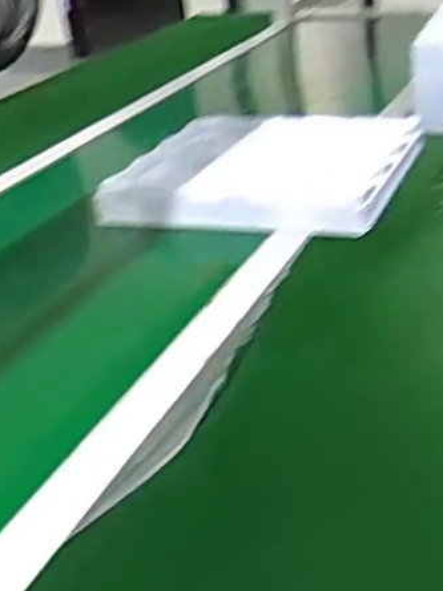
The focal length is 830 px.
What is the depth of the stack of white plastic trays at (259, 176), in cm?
95.5
